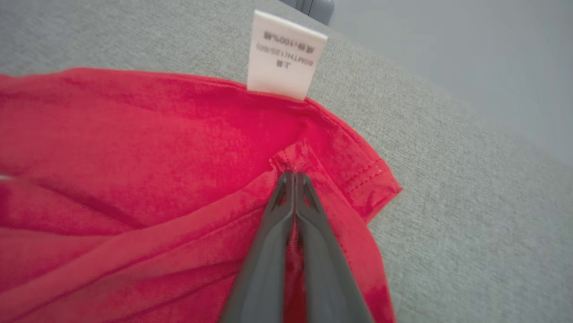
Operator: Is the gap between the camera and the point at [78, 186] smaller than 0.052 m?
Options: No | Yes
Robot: No
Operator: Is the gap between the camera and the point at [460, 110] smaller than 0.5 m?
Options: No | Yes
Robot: Yes
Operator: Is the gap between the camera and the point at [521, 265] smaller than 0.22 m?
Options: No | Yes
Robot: Yes
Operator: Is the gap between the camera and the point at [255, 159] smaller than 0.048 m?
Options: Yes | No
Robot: No
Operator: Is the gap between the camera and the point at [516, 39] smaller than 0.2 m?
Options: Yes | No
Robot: No
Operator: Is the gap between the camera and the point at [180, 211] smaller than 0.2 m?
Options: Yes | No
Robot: Yes
